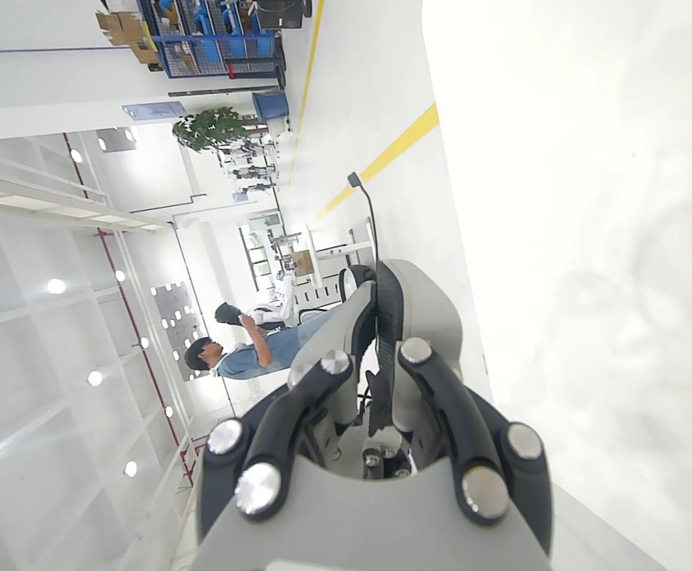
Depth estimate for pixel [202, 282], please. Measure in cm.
Maybe 668.9 cm.
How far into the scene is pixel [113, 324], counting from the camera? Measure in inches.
About 228.0 in.
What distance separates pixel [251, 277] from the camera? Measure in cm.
663.4 cm.
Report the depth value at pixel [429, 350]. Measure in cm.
Estimated at 8.3 cm.
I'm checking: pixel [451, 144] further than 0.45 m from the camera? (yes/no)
No
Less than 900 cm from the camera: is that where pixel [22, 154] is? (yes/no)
Yes
